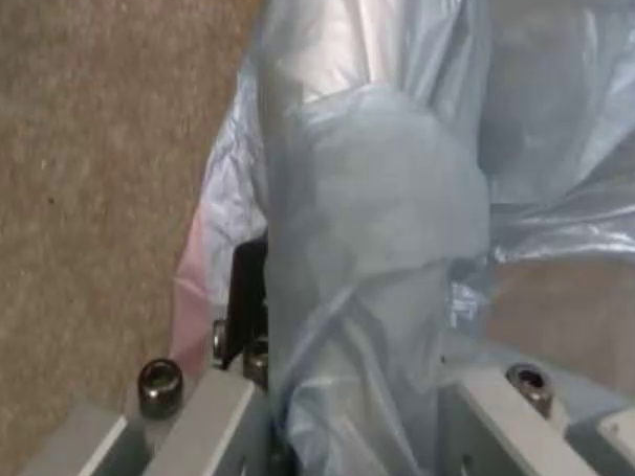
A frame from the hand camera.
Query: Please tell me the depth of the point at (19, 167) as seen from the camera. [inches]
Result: Depth: 13.7 inches.
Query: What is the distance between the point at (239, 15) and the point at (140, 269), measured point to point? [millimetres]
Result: Looks like 192 millimetres.
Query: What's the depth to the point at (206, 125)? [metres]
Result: 0.406 metres or so.
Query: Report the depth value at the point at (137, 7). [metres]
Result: Somewhere near 0.408 metres.
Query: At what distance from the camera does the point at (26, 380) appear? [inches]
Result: Depth: 12.5 inches.
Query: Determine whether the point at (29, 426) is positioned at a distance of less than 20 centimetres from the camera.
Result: No.
